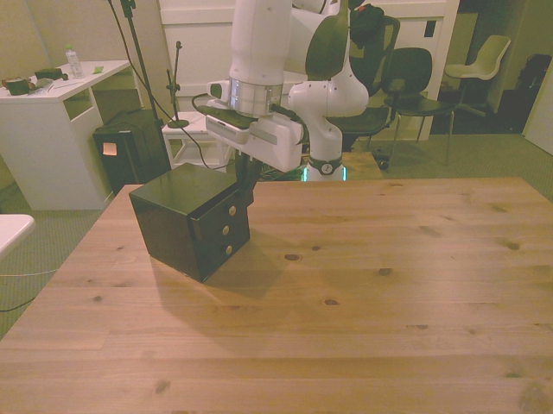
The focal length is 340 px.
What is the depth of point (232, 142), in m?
0.595
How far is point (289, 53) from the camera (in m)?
0.542
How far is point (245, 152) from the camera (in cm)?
58.4
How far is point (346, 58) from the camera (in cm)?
54.7
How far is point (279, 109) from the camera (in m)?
0.523
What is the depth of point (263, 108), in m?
0.520
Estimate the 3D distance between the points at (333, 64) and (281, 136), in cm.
14.6
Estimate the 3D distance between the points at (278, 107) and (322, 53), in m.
0.108
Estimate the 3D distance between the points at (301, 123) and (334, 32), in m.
0.151
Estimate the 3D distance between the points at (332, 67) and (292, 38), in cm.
7.7
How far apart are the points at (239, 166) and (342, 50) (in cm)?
25.8
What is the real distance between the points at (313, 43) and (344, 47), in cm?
4.9
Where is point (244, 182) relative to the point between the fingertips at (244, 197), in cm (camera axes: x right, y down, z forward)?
0.3, -2.6, -3.0
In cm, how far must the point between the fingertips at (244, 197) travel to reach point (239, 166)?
6.5
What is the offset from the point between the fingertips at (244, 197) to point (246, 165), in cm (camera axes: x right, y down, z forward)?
0.8, -5.6, -4.9
